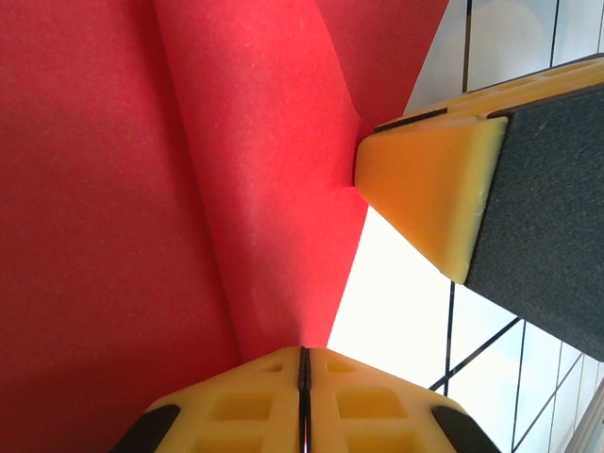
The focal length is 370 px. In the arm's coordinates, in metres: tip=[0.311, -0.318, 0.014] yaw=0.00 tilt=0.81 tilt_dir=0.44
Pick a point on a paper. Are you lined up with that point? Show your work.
Paper: at (142, 189)
Spot straight below the gripper: (294, 358)
Gap right in the image ≈ -0.036 m
Gap up in the image ≈ 0.045 m
Image right, in the arm's axes = (cos(yaw), sin(yaw)) = (cos(0.00), sin(0.00)) = (1.000, 0.000)
Image up, in the arm's axes = (-sin(yaw), cos(yaw)) = (0.000, 1.000)
Move = gap right × image right + gap up × image up = -0.036 × (1.000, 0.000) + 0.045 × (0.000, 1.000) = (-0.036, 0.045) m
Goal = tip + move = (0.311, -0.318) + (-0.036, 0.045) = (0.275, -0.273) m
Distance to move = √((-0.036)² + 0.045²) = 0.058 m
Lined up (within 0.02 m)? 0.058 ≥ 0.02, so no
